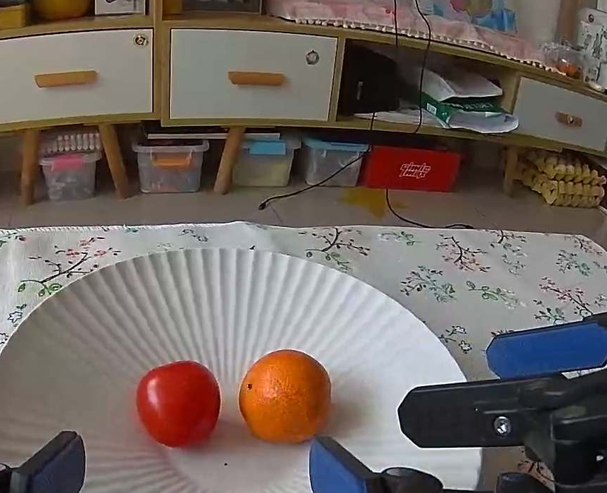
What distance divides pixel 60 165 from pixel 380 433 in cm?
104.6

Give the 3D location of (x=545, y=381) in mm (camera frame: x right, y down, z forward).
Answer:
(58, 29, 113)

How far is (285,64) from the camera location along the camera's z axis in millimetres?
1092

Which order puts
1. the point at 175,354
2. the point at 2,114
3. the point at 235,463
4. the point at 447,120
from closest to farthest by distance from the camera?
1. the point at 235,463
2. the point at 175,354
3. the point at 2,114
4. the point at 447,120

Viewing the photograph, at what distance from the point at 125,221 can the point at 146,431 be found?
91.9cm

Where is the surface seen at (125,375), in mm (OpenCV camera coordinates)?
(-83, 60, 232)

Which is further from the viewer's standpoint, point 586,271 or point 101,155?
point 101,155

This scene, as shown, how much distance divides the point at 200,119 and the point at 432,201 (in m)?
0.65

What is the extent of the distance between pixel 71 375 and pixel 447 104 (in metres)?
1.27

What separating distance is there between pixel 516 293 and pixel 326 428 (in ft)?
0.81

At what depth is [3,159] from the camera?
1.10m

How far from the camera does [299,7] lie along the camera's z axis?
1136 millimetres

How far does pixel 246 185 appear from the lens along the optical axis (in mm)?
1269

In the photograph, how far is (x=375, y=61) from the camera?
4.019 feet

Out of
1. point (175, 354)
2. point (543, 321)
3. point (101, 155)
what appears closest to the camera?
point (175, 354)

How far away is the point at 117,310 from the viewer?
0.829 feet

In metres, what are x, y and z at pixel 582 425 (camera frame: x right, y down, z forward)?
(0.057, 0.032, 0.090)

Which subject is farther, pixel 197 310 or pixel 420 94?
pixel 420 94

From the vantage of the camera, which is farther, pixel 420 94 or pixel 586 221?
pixel 586 221

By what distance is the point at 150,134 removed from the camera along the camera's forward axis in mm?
1124

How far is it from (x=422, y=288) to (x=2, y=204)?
1.03 metres

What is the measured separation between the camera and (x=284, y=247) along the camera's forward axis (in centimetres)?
38.5

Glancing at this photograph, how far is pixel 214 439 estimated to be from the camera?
224 millimetres
